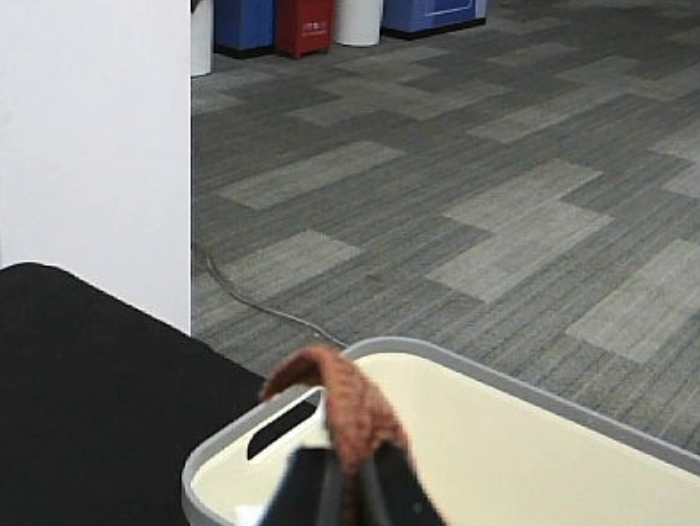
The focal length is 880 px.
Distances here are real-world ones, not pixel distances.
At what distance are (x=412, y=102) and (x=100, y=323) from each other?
366.6 centimetres

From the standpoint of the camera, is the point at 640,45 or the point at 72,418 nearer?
the point at 72,418

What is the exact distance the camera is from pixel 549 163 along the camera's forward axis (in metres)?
3.847

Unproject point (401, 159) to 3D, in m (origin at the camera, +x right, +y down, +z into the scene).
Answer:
(0.222, -0.444, 3.787)

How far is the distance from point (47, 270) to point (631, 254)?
2.308m

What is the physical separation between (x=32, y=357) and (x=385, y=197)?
2467mm

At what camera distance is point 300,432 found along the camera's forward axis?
0.641 m

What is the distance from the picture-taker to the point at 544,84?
500.3cm

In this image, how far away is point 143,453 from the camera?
0.860 m

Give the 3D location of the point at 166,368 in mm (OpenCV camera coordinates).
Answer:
(-209, 120, 1000)

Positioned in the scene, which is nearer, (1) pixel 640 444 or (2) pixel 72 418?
(1) pixel 640 444

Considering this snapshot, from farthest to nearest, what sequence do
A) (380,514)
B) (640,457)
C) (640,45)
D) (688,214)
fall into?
(640,45)
(688,214)
(640,457)
(380,514)

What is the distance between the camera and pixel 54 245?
4.217ft

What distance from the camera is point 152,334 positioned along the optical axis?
106.2 cm

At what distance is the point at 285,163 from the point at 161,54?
2.306 m

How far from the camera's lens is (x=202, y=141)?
150.74 inches

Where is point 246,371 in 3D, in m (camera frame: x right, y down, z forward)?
(-0.119, 0.125, 1.004)

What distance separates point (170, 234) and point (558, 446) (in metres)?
0.994

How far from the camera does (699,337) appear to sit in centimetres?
255.5

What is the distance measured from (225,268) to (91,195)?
57.47 inches

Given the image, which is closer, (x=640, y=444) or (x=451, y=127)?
(x=640, y=444)

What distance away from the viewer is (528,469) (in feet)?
2.146

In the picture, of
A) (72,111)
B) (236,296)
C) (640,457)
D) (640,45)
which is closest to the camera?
(640,457)
